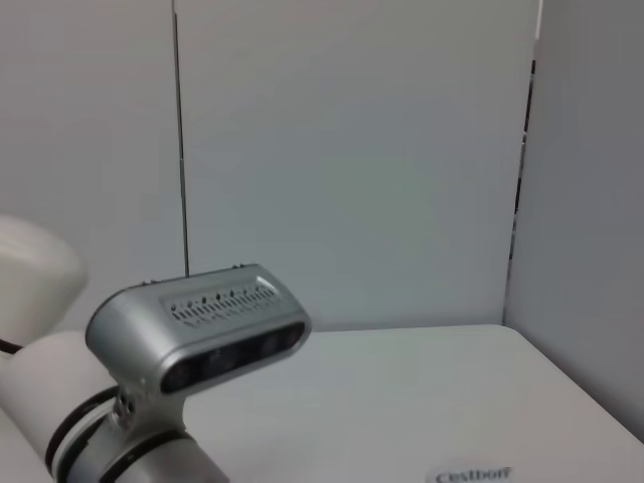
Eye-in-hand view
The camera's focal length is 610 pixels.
The distance from the camera to pixel (86, 170) is 646 millimetres.
The estimated depth of pixel (117, 29) from the camera is 608 millimetres.
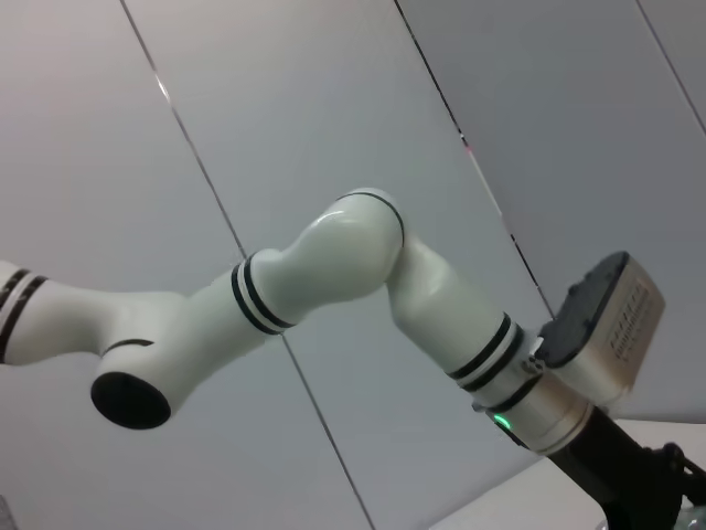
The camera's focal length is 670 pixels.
The distance from the camera to pixel (338, 186) is 999 millimetres.
The estimated depth of pixel (181, 375) from the camera is 481 millimetres.
